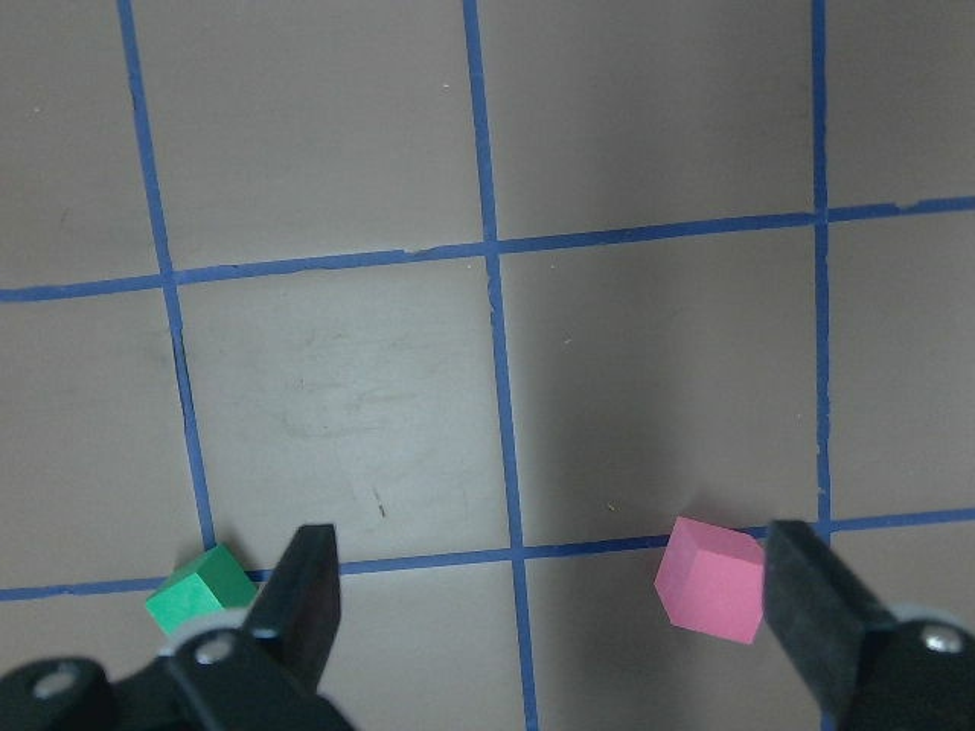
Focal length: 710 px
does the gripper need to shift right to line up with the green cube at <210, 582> No.
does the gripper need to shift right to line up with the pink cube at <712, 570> Yes.
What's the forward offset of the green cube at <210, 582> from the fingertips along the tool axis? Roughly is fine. About 32 cm.
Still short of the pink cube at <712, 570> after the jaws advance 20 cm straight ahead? Yes.
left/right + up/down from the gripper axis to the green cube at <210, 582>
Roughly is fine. Left: 23 cm; down: 19 cm.
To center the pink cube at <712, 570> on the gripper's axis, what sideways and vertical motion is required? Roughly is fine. Right: 13 cm; down: 17 cm.
